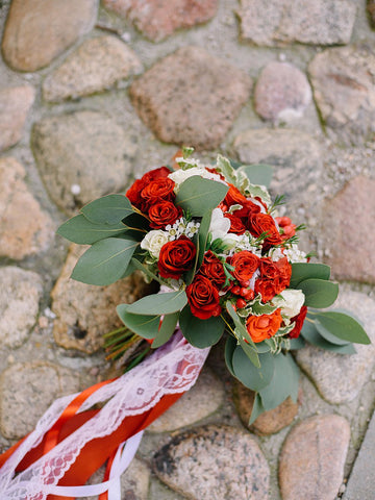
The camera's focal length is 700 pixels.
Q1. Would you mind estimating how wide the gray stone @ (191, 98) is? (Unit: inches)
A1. approx. 7.2 inches

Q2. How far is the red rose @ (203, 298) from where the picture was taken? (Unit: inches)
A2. approx. 30.7 inches

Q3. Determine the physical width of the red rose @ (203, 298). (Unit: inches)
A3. approx. 1.4 inches

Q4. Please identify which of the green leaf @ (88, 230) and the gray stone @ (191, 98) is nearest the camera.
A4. the green leaf

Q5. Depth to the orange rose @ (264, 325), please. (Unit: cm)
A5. approx. 80.1 centimetres

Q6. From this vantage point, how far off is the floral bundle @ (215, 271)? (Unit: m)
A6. approx. 0.781 metres

